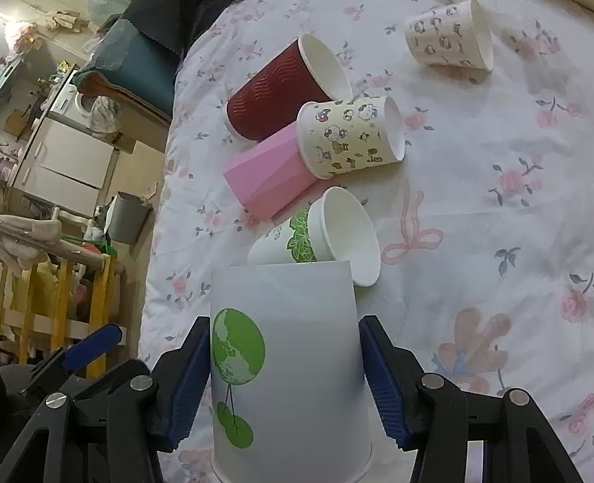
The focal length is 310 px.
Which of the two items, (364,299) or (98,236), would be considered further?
(98,236)

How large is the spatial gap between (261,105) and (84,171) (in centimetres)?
252.1

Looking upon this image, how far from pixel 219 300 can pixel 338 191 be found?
0.444 feet

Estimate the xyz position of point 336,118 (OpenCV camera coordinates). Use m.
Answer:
(0.030, -0.092, 0.218)

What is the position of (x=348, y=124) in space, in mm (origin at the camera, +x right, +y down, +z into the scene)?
(38, -85, 213)

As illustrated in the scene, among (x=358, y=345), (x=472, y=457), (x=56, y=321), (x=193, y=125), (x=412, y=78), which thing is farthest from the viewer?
(x=56, y=321)

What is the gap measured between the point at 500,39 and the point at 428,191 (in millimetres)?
187

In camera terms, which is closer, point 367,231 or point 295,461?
point 295,461

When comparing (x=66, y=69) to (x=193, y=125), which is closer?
(x=193, y=125)

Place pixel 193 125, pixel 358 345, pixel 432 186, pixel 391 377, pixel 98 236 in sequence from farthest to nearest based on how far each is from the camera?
pixel 98 236, pixel 193 125, pixel 432 186, pixel 358 345, pixel 391 377

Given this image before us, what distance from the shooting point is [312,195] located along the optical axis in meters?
0.282

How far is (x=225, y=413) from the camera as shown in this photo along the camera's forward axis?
3.49 inches

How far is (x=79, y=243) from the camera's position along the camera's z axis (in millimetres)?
1705

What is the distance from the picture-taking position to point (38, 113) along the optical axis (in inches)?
74.80

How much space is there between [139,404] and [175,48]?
68.5 cm

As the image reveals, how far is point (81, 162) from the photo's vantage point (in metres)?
2.060

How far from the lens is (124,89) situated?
0.465 metres

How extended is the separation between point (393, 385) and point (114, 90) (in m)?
0.626

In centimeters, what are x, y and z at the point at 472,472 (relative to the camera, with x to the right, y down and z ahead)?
(11.0, 14.2, 12.6)

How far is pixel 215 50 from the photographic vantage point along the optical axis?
49.7cm

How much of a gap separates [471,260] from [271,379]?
164mm

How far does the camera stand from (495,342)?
0.158 metres

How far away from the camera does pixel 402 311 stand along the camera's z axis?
20.5cm
